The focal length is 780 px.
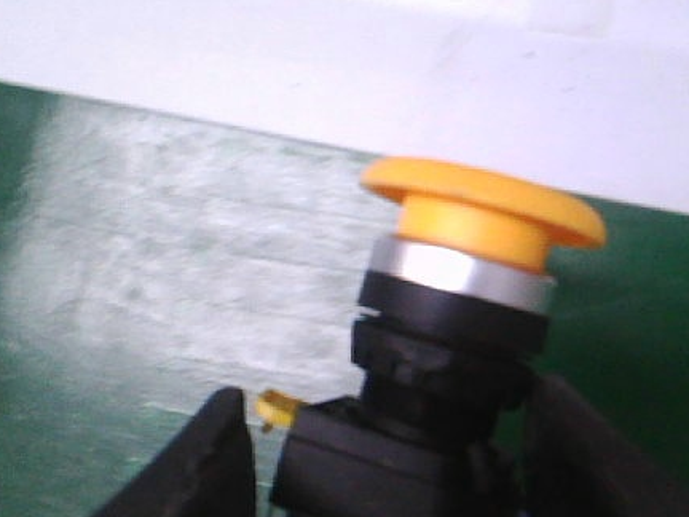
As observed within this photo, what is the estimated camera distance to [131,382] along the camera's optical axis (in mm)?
222

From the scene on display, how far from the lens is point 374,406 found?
4.58 inches

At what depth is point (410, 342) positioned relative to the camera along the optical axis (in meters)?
0.114

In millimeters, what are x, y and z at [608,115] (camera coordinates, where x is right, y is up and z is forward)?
(94, 51, 276)

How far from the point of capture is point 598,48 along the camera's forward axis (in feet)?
0.926

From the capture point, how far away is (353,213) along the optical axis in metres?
0.217

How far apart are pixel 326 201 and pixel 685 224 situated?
0.313 ft

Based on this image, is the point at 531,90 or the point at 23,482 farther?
the point at 531,90

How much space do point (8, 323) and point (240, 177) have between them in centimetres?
7.7

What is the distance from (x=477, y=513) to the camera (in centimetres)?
9.9

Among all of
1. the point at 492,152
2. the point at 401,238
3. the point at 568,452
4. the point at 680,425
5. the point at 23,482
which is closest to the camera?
the point at 568,452

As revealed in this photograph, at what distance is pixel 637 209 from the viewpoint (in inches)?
8.01

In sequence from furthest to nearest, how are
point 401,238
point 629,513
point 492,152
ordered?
1. point 492,152
2. point 401,238
3. point 629,513

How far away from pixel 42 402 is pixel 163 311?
0.042 metres

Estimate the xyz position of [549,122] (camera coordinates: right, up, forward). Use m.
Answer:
(0.074, 0.049, 0.279)

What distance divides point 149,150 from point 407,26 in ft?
0.388

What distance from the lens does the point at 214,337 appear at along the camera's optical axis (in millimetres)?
220

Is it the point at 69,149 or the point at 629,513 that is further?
the point at 69,149

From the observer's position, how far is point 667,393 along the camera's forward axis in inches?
7.79

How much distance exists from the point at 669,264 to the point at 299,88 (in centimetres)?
15.2

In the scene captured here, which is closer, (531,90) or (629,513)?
(629,513)

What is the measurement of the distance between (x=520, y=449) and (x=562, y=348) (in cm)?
11.8

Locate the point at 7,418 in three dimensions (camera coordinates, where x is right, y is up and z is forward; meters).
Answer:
(-0.093, -0.044, 0.226)
